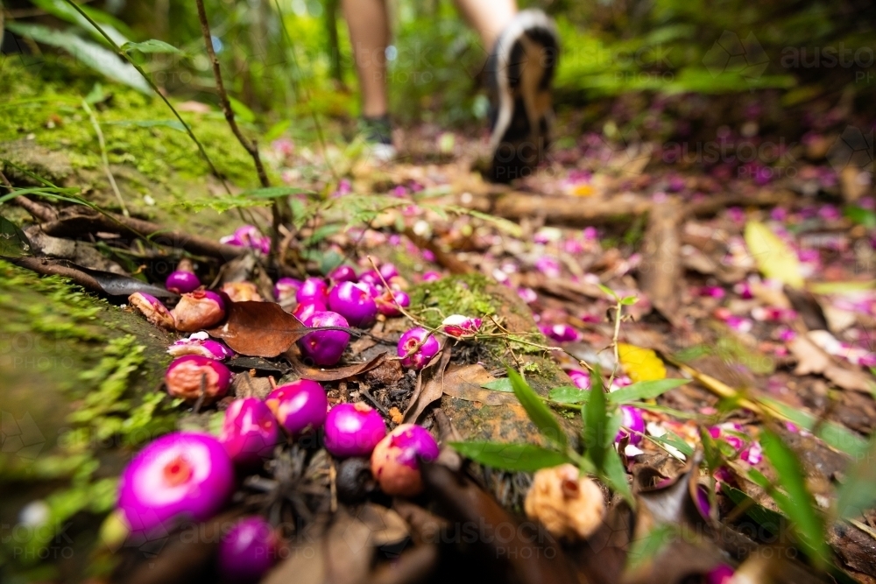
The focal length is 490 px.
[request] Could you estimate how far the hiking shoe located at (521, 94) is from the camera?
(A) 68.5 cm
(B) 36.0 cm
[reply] (A)
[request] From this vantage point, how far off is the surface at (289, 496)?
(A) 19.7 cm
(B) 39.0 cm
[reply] (A)
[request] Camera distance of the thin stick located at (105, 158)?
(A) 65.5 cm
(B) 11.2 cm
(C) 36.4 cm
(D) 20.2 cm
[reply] (C)
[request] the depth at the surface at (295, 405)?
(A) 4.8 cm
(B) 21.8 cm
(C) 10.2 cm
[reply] (B)
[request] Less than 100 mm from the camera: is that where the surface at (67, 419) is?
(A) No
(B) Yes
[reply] (A)
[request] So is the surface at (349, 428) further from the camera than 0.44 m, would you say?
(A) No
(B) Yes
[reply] (A)
